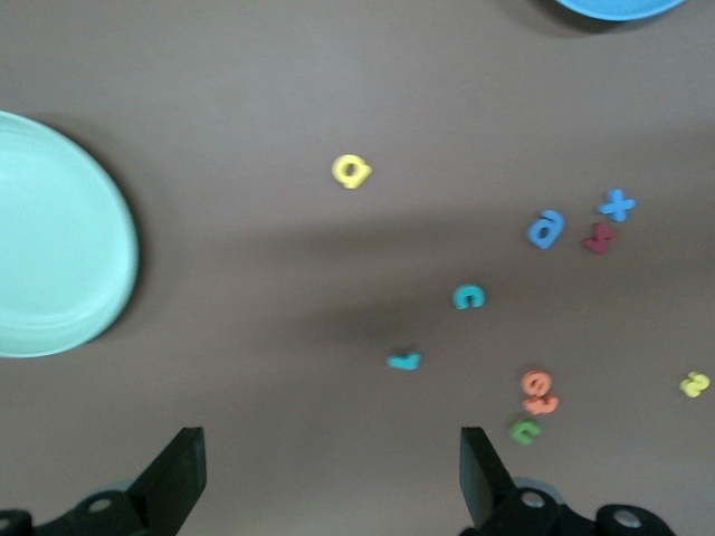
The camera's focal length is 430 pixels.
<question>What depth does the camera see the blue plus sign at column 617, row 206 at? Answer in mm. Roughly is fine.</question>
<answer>391 millimetres</answer>
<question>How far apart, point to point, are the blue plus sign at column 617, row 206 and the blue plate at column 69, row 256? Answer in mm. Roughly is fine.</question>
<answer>483 millimetres</answer>
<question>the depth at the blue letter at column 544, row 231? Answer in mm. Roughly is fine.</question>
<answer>394 millimetres</answer>
